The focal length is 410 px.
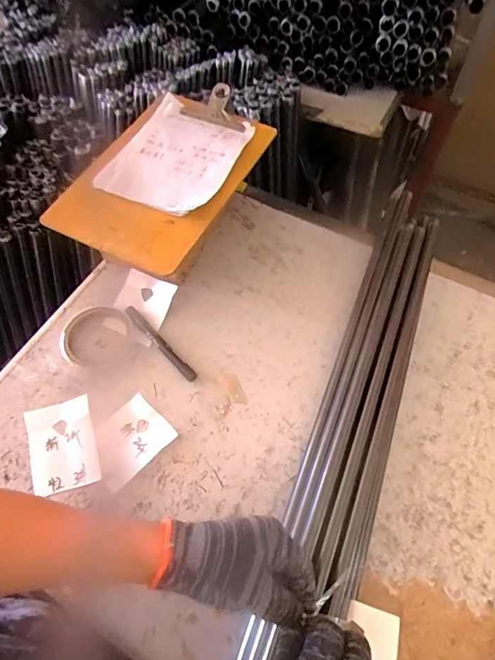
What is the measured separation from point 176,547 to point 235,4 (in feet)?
2.918

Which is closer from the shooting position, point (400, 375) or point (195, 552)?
point (195, 552)

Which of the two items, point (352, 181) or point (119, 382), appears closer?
point (119, 382)

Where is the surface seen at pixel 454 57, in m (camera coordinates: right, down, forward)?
(0.384, -0.504, 0.776)

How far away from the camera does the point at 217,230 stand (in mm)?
633

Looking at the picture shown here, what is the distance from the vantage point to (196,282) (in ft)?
1.947

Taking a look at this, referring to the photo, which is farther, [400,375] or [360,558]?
[400,375]

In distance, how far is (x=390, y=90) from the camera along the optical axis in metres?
0.796

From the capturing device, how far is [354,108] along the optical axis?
804 mm

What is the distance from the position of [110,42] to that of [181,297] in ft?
1.963

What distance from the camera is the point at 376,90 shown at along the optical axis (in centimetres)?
80.5

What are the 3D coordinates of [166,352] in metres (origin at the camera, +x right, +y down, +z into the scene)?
(-0.106, 0.030, 0.533)

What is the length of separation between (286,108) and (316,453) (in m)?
0.611

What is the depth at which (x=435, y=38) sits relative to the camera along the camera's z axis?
68.1 centimetres

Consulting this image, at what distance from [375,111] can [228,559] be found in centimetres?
82.1

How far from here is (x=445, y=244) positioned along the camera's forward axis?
1.603 m

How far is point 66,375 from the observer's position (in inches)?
20.55

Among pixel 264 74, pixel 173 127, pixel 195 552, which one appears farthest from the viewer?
pixel 264 74

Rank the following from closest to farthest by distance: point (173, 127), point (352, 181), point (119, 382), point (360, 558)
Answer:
1. point (360, 558)
2. point (119, 382)
3. point (173, 127)
4. point (352, 181)

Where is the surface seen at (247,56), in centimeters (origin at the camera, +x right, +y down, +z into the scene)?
(0.0, -48.8, 74.6)

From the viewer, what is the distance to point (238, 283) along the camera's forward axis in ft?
1.953

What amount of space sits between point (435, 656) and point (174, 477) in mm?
313

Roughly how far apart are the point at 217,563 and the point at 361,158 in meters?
1.061
